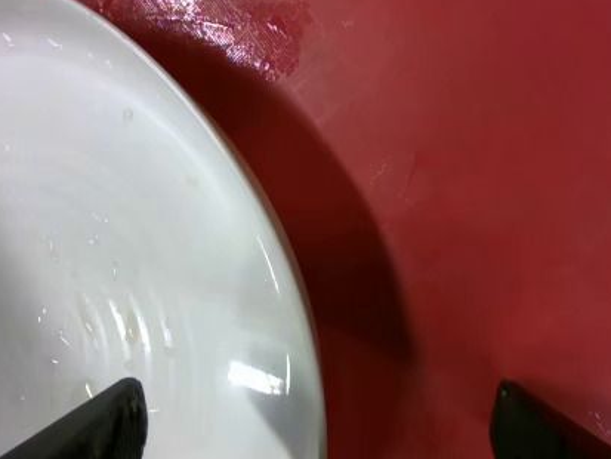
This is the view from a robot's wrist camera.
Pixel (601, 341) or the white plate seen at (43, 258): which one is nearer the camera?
pixel (601, 341)

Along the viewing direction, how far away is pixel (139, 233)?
4.3 inches

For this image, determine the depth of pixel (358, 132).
3.9 inches

